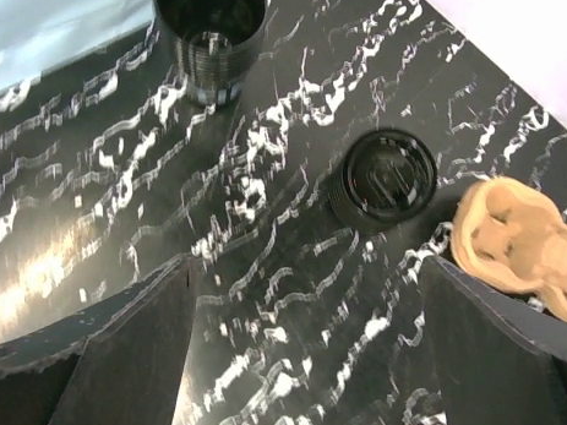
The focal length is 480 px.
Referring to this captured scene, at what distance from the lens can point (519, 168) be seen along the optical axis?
0.555m

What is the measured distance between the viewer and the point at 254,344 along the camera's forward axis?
18.95 inches

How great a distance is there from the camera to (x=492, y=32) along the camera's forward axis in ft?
1.771

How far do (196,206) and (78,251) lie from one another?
119mm

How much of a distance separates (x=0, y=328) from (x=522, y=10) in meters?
0.606

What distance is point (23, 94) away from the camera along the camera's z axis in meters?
0.489

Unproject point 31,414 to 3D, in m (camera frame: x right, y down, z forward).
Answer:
(-0.034, 0.027, 0.066)

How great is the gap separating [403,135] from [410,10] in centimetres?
22.1

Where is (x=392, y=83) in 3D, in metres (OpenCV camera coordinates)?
(0.127, -0.150, 0.549)

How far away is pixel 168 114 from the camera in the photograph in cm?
50.6

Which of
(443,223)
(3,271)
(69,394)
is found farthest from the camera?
(443,223)

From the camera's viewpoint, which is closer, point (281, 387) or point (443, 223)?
point (281, 387)

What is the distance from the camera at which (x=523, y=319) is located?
0.090m

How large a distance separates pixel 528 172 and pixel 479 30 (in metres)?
0.180

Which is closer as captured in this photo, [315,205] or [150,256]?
[150,256]

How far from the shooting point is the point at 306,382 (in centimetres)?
48.2

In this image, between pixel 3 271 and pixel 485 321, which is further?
pixel 3 271

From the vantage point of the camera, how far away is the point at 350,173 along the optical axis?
17.15 inches

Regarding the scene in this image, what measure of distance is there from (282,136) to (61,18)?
0.232m

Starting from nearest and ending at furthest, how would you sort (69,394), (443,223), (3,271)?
(69,394) → (3,271) → (443,223)

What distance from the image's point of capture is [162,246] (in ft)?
1.589

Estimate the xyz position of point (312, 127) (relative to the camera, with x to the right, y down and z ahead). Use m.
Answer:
(0.033, -0.093, 0.526)

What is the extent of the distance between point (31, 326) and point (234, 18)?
0.341 meters
